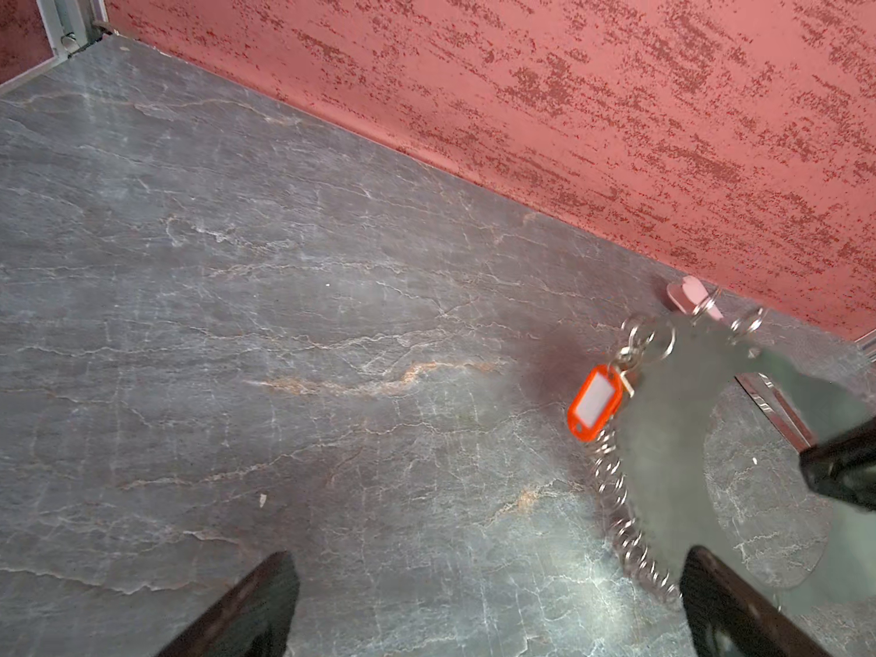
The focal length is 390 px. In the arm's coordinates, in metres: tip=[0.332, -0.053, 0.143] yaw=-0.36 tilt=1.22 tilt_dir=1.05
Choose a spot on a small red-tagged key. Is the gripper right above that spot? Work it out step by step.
Small red-tagged key: pixel (595, 403)
Where the gripper would land: (371, 647)
Offset right in the picture ≈ 0.100 m
Offset up in the picture ≈ 0.109 m
Picture right, in the arm's axes = (cos(yaw), sin(yaw)) = (cos(-0.36), sin(-0.36)) = (0.936, -0.352)
Picture up, in the arm's axes = (-sin(yaw), cos(yaw)) = (0.352, 0.936)
Move = offset right × picture right + offset up × picture up = 0.100 × (0.936, -0.352) + 0.109 × (0.352, 0.936) = (0.132, 0.067) m
New position = tip + move = (0.332, -0.053) + (0.132, 0.067) = (0.464, 0.014) m
Length of the move = √(0.132² + 0.067²) = 0.148 m
Lined up (within 0.02 m)? 0.148 ≥ 0.02, so no
